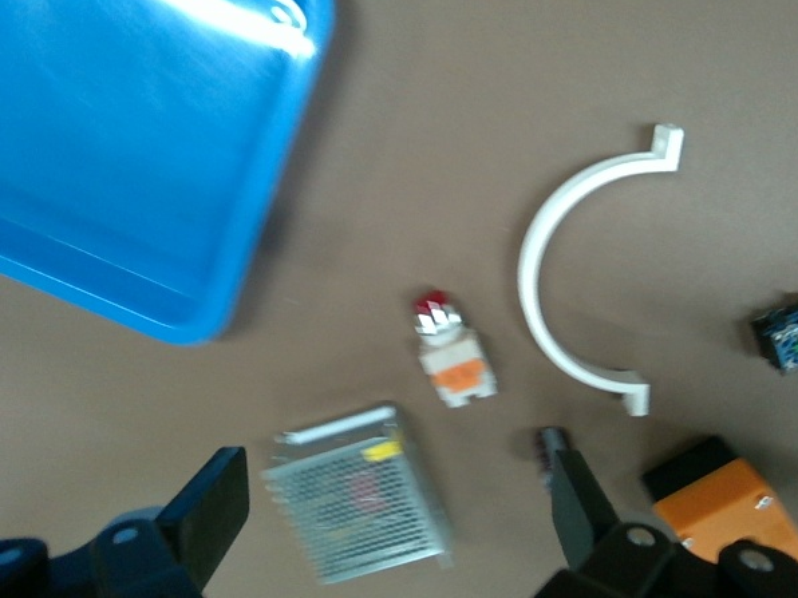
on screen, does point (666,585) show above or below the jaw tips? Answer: Below
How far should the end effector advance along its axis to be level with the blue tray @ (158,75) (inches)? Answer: 7.3
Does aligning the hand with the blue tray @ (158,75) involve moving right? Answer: No
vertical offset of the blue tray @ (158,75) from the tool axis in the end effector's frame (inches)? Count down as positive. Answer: -7.1
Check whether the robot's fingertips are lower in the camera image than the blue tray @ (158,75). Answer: Yes
